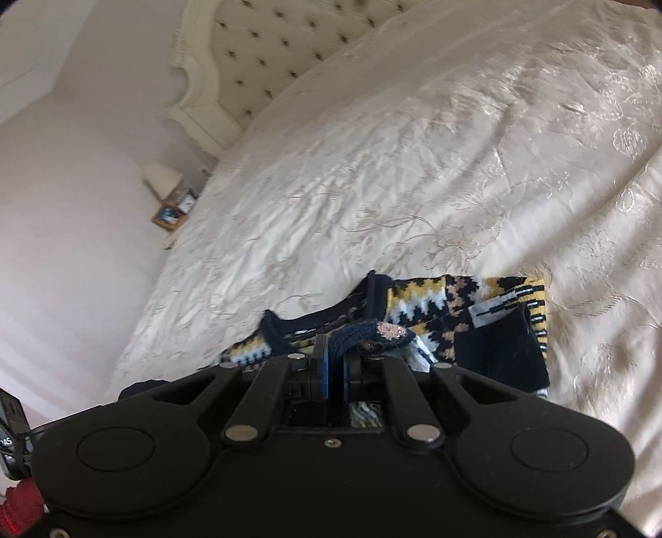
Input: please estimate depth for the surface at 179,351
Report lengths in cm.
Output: 56.6 centimeters
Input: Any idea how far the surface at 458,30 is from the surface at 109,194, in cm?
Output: 190.6 centimeters
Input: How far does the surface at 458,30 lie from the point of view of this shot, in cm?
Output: 63.5 centimeters
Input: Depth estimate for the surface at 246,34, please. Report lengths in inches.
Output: 42.9 inches
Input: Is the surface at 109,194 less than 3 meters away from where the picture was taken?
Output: yes
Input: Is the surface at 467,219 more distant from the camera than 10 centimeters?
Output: yes
